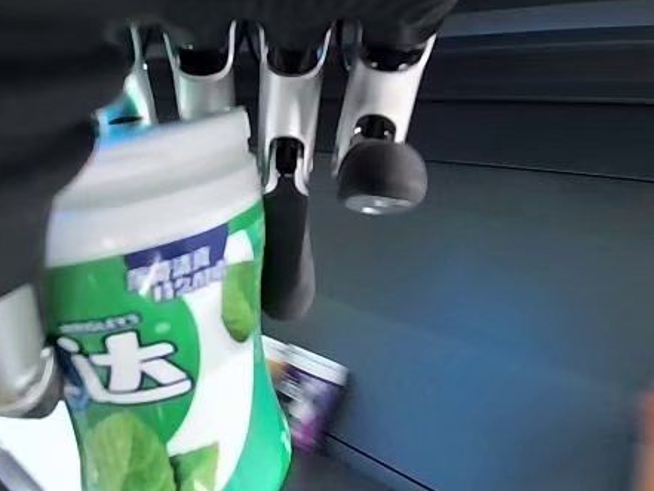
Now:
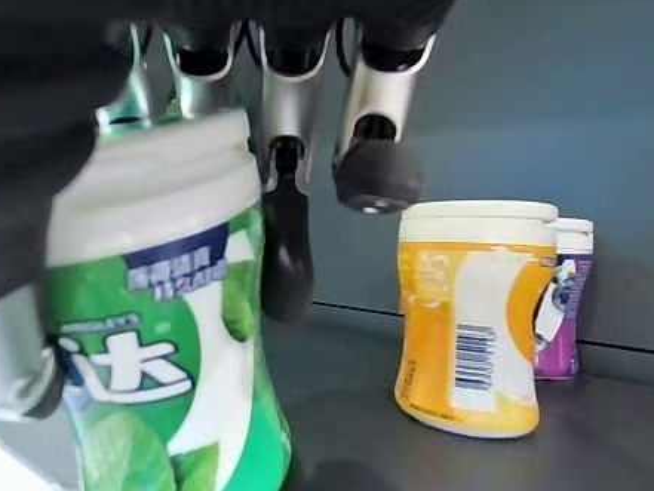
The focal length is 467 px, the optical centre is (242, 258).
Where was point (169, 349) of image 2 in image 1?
moved
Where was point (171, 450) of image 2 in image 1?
moved
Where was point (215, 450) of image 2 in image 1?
moved
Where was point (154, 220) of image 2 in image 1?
moved
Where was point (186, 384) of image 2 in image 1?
moved
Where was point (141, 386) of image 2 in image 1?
moved
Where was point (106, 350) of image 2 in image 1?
moved
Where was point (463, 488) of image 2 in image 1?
hidden
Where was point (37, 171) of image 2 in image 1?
on the gripper
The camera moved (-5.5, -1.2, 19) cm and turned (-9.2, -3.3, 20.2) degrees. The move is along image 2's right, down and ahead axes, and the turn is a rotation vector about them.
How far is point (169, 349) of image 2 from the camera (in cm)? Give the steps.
In image 1: it moved, so can't triangulate
Depth by eye ≈ 9.2 cm
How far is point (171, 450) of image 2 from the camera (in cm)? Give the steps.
In image 1: it moved, so can't triangulate
Depth by eye ≈ 10.0 cm
